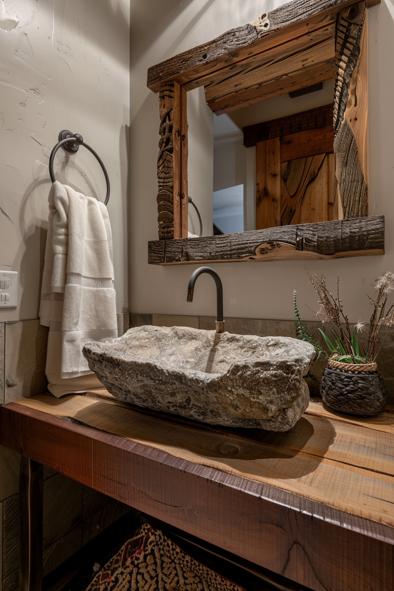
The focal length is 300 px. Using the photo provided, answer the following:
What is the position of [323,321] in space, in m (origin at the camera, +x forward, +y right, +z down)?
(0.95, 0.39, 0.08)

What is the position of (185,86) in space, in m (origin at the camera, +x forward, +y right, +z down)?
(1.26, -0.05, -0.87)

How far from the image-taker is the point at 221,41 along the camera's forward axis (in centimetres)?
111

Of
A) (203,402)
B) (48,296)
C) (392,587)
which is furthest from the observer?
(48,296)

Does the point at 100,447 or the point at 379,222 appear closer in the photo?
the point at 100,447

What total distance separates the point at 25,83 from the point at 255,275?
3.35ft

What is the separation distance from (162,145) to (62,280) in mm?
697

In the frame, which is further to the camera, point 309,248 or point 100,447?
point 309,248

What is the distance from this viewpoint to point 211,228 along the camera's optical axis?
1210mm

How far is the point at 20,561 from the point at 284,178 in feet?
4.79

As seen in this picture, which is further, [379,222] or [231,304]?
[231,304]

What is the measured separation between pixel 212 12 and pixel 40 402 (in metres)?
1.59

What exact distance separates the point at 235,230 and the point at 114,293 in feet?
1.70

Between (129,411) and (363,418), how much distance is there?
63 centimetres

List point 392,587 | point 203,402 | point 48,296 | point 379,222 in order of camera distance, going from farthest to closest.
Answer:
point 48,296
point 379,222
point 203,402
point 392,587

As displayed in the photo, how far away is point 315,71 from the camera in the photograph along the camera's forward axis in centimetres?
102

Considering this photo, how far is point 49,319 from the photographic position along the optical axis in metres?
1.04

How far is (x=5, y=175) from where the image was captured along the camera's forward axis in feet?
3.18

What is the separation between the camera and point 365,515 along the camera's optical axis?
0.46 metres

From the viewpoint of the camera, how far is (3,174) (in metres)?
0.97

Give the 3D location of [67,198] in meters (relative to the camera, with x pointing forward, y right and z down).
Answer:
(1.05, -0.45, -0.33)

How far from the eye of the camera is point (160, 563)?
1.06m

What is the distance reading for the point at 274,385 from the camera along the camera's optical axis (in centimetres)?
59
